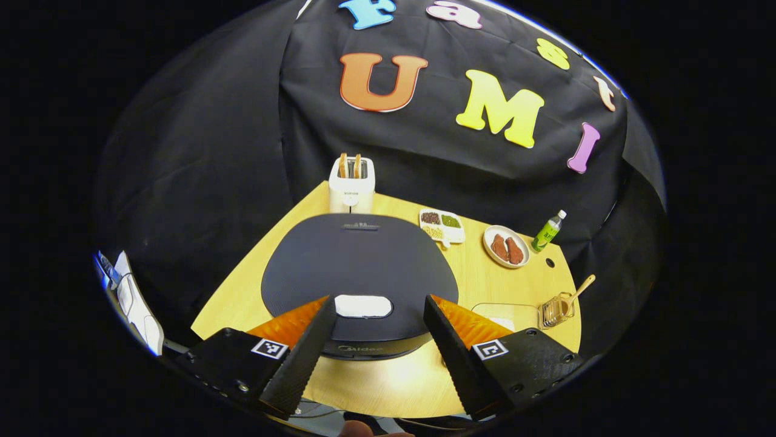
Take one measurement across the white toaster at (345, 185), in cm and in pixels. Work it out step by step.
True span ≈ 10.8 cm
Opposite edges: (328, 185), (374, 185)
Span in pixels = 374 − 328 = 46 px
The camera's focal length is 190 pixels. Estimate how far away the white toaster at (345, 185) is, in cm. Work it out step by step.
Distance = focal length × true span ÷ span in pixels = 190 × 10.8 ÷ 46 = 44.6 cm
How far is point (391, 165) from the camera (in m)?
0.70
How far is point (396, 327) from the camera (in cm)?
13.9
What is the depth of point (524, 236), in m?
0.60
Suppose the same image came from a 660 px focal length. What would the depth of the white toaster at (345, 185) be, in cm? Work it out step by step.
Distance = focal length × true span ÷ span in pixels = 660 × 10.8 ÷ 46 = 155.0 cm
